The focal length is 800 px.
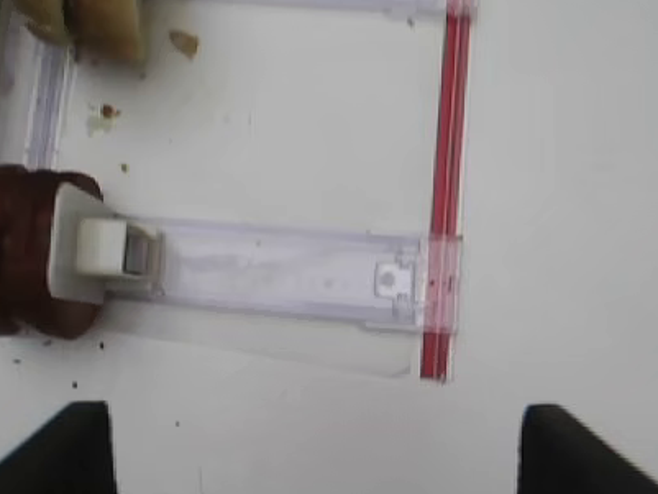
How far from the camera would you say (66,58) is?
330 millimetres

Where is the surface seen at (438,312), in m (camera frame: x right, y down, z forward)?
(0.042, 0.025, 0.307)

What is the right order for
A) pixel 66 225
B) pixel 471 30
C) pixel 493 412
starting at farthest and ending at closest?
pixel 471 30, pixel 493 412, pixel 66 225

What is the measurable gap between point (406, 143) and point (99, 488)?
0.244 meters

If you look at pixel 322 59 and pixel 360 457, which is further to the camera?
pixel 322 59

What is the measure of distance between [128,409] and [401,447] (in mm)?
106

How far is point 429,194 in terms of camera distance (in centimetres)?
31.5

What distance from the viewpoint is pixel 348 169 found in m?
0.318

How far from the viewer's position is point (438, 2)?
0.327m

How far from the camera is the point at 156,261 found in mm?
309

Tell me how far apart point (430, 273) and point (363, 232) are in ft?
0.100

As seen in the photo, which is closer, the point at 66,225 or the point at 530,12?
the point at 66,225

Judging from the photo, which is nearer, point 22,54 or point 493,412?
point 493,412

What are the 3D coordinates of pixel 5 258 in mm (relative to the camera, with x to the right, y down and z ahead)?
(-106, 4, 262)

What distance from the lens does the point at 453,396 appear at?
305mm

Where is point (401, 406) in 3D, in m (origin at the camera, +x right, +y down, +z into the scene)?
(0.027, 0.060, 0.305)

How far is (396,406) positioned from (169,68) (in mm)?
163

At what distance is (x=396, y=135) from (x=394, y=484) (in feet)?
0.443

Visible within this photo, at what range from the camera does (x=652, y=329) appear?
0.305 metres

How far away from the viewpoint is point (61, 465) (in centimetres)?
9.5

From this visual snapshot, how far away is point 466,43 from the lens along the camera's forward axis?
32.4 cm

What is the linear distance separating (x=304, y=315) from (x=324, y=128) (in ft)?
0.247

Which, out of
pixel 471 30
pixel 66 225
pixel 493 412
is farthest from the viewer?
pixel 471 30
